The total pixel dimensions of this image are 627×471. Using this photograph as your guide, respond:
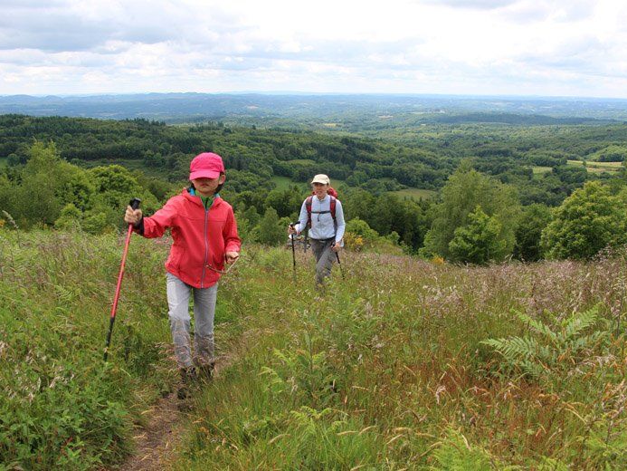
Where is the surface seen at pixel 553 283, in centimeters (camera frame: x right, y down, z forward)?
(245, 50, 431)

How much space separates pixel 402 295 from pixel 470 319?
3.46 ft

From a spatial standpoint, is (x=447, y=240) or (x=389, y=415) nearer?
(x=389, y=415)

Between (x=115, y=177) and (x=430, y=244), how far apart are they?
143 ft

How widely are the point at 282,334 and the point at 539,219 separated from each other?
5537cm

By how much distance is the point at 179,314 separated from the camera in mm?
4005

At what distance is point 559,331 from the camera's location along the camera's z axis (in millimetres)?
3537

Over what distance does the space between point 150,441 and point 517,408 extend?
267 centimetres

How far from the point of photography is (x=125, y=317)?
451cm

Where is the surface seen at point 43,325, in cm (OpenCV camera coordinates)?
(-238, 80, 383)

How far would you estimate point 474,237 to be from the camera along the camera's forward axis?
38087 mm

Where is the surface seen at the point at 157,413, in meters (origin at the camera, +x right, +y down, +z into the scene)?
(-1.33, 1.52, 3.69)

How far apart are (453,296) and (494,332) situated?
1.63ft

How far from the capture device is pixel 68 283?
5.36m

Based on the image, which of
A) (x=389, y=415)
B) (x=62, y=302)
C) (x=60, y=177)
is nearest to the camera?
(x=389, y=415)

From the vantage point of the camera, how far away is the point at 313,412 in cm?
263

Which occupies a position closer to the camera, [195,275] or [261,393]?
[261,393]

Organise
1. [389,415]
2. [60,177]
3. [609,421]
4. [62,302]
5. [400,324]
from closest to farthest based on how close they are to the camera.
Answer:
[609,421], [389,415], [400,324], [62,302], [60,177]

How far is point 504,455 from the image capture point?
2.19m

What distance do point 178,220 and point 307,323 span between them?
5.02 feet

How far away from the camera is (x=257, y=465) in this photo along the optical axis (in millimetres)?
2369

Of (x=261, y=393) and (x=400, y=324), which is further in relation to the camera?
(x=400, y=324)

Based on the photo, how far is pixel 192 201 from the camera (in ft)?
13.5
